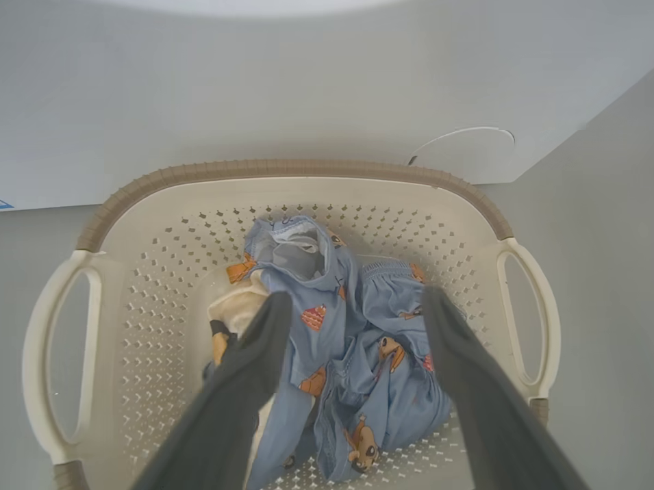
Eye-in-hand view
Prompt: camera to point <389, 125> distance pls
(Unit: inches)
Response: 10.3 inches, roughly.

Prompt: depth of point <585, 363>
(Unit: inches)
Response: Estimated at 13.3 inches.

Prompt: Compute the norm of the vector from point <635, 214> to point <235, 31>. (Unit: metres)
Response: About 0.512 metres apart.

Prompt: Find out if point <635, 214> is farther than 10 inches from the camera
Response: yes

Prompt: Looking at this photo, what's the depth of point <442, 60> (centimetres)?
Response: Depth: 20.6 centimetres.

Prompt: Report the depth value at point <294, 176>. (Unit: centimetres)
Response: Somewhere near 24.8 centimetres.

